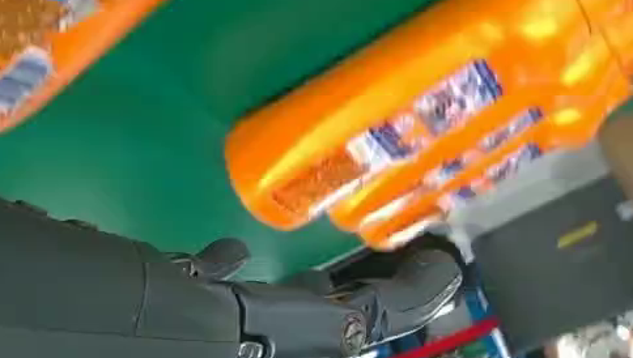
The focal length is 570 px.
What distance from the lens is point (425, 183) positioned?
0.43 meters

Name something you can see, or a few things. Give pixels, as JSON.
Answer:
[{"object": "back bottles", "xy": [458, 98]}]

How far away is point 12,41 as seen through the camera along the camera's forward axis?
0.17 metres

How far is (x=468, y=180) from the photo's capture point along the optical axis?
47.0 cm

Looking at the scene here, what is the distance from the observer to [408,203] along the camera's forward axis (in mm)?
465

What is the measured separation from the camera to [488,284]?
960mm
